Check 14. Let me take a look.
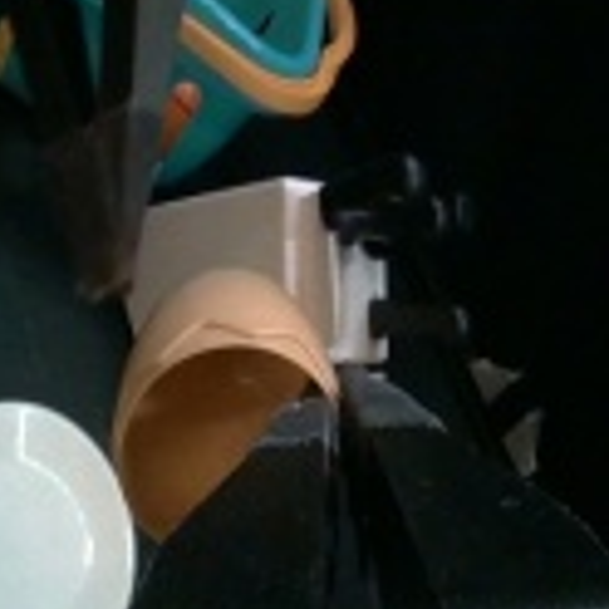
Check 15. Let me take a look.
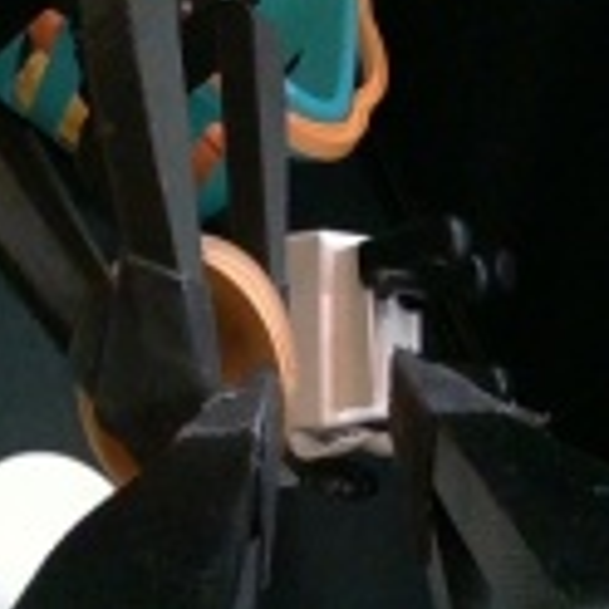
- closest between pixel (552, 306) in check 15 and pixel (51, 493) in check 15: pixel (51, 493) in check 15
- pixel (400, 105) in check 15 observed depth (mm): 927
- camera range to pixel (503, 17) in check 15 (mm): 829
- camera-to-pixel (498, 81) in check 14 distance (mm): 815
